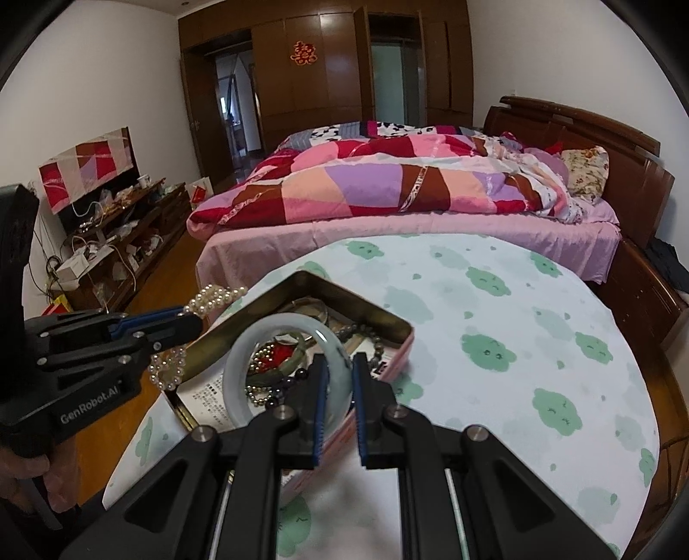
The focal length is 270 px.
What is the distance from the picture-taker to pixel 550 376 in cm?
20.4

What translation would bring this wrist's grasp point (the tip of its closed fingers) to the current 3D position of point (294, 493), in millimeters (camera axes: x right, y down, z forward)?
(-32, 108, 20)

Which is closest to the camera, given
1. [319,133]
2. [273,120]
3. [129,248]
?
[129,248]

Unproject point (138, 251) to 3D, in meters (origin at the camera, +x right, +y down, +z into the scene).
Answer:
(-1.410, -0.305, 1.480)

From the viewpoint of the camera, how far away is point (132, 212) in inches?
57.49

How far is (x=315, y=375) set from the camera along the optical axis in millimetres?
101

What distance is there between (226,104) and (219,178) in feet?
4.537

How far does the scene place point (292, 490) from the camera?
14.0cm

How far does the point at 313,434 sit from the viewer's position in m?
0.072

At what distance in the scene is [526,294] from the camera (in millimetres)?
294

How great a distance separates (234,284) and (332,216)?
408 mm

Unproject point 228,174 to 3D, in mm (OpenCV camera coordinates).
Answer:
(-1637, -1816, 3469)

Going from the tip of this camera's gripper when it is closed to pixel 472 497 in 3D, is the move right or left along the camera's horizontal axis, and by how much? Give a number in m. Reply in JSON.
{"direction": "right", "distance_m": 0.035}

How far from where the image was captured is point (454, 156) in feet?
3.189

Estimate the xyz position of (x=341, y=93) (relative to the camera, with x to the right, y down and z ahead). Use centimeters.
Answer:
(6.0, -231.4, 240.5)

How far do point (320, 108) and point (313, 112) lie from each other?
10.1 centimetres

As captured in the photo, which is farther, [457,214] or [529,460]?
[457,214]

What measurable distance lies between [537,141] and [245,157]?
4.238m

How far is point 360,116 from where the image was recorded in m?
2.605

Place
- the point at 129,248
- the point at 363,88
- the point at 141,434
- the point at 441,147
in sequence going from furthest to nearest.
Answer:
the point at 363,88 → the point at 129,248 → the point at 441,147 → the point at 141,434

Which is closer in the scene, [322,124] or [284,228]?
[284,228]

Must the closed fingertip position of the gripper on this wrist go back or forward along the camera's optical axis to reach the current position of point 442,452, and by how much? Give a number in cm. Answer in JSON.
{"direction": "back", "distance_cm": 6.6}

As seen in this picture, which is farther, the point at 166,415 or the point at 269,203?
the point at 269,203

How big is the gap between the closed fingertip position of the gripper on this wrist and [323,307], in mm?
173

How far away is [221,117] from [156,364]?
4.250 meters

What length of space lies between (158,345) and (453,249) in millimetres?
396

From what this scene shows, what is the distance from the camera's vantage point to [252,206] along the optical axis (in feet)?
2.674
